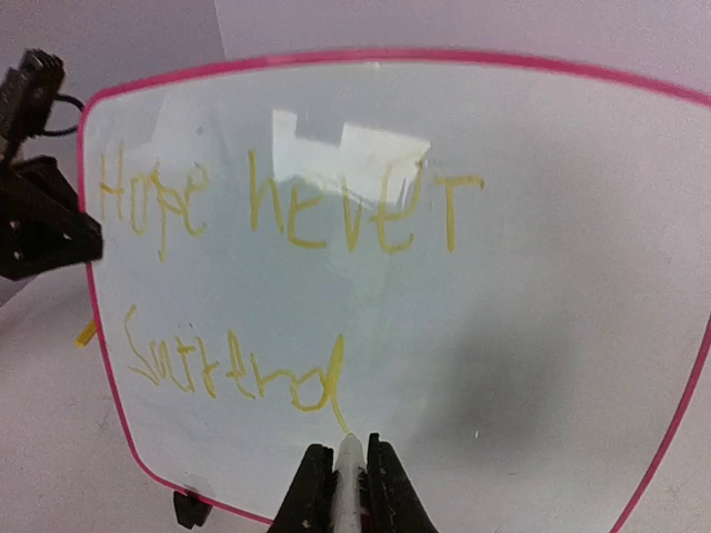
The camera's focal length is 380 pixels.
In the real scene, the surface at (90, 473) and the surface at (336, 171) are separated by 0.35 m, point to point.
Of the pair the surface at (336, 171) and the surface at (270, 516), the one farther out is the surface at (270, 516).
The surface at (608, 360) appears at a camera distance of 0.15 m.
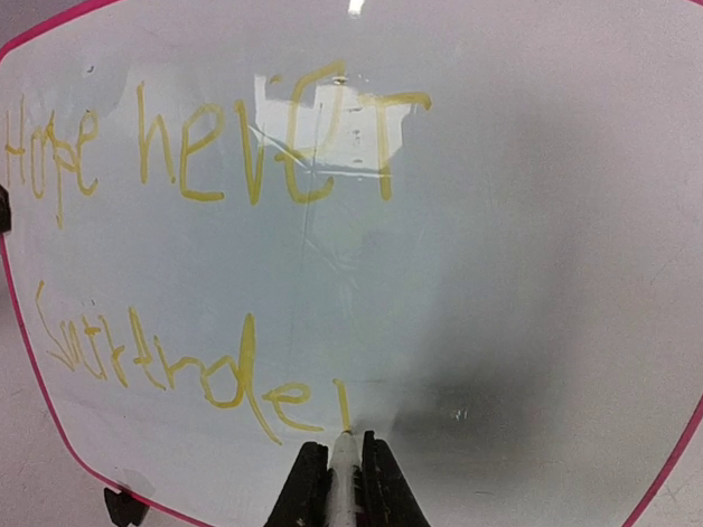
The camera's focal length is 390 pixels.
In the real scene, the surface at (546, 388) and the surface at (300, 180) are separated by 0.11 m, point to point.
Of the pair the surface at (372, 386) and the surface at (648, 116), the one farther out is the surface at (372, 386).
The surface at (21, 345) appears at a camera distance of 0.32 m.
